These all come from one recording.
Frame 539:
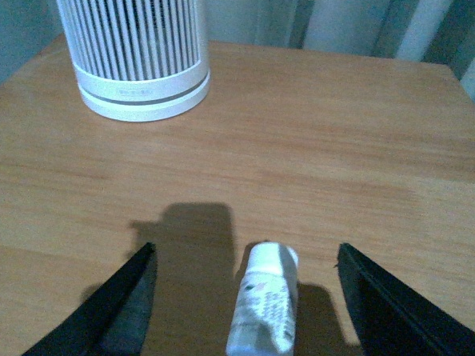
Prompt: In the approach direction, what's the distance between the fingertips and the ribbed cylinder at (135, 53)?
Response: 17.9 centimeters

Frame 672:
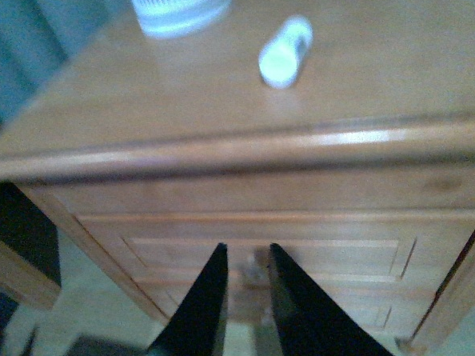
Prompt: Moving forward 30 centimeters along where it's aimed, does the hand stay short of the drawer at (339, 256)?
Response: No

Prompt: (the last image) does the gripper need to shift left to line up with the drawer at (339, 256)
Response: No

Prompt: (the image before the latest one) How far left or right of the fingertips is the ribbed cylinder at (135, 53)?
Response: Left: 7.1 centimeters

